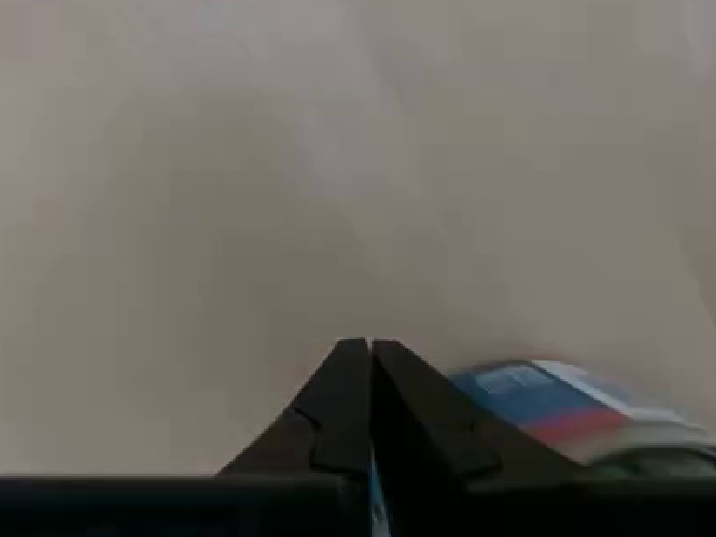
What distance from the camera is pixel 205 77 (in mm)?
111

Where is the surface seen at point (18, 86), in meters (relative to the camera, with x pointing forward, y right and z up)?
(0.103, -0.067, 0.036)

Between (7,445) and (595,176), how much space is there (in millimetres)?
145

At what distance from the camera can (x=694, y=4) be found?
13.3 cm

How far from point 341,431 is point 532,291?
8.3cm

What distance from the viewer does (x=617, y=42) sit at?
131 millimetres

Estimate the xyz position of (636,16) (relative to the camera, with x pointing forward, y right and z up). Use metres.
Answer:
(0.131, 0.063, 0.057)

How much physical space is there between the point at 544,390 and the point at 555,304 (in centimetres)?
2.0

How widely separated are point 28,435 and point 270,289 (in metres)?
0.061

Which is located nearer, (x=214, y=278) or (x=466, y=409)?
(x=466, y=409)

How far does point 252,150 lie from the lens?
4.57 inches

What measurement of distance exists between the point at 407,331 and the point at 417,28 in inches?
2.62

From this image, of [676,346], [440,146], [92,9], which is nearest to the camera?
[92,9]

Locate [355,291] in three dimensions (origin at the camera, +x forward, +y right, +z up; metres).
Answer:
(0.127, -0.001, -0.005)

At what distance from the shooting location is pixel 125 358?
0.385ft

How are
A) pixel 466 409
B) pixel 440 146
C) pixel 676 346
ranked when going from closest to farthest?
pixel 466 409, pixel 440 146, pixel 676 346

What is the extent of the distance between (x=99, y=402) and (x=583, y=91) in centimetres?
12.8

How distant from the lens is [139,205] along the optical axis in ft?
0.369

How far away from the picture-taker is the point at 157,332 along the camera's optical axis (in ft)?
0.387

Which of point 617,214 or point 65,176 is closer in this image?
point 65,176

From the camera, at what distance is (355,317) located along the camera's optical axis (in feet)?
0.419

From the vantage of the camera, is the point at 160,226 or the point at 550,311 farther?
the point at 550,311

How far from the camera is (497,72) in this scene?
12.5 cm
